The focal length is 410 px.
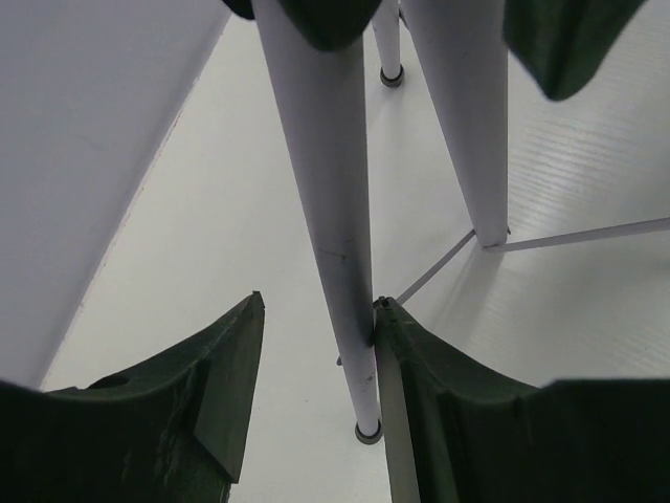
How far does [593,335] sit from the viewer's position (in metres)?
0.260

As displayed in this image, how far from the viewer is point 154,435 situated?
61mm

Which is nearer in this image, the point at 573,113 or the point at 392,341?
the point at 392,341

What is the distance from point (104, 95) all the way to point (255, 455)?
34.6cm

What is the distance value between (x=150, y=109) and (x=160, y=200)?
0.305 feet

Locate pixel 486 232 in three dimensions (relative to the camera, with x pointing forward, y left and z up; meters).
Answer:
(0.265, -0.096, 0.016)

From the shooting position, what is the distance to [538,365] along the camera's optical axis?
0.269 metres

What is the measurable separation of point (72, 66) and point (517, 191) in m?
0.373

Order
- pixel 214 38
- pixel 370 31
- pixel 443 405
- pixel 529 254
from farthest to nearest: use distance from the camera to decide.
pixel 214 38
pixel 370 31
pixel 529 254
pixel 443 405

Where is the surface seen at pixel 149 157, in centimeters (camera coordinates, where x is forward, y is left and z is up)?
(43.4, 20.1, 10.5)

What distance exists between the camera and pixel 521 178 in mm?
292

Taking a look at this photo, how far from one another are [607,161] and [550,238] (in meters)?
0.063

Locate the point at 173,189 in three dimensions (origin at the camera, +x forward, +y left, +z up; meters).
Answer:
(0.415, 0.167, 0.068)

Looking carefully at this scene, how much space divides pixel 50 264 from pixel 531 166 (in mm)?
444

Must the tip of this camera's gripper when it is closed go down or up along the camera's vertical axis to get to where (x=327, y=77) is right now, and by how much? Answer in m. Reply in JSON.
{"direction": "up", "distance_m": 0.051}

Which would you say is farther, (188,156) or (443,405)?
(188,156)

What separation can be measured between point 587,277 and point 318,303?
0.635 feet

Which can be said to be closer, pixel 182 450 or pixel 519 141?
pixel 182 450

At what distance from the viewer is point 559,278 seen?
0.895 feet

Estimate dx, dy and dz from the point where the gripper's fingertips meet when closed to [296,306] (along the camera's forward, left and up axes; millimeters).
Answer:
(193, 28, -23)

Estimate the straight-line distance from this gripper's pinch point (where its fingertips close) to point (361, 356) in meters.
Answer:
0.025

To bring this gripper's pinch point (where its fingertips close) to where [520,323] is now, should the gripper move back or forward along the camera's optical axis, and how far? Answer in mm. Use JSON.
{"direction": "forward", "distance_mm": 128}

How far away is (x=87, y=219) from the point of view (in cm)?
41.5

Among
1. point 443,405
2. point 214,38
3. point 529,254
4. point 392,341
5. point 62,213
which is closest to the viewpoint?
point 443,405

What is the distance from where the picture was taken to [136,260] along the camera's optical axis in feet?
1.369

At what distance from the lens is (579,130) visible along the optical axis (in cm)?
28.3

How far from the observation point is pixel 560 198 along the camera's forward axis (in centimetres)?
28.0
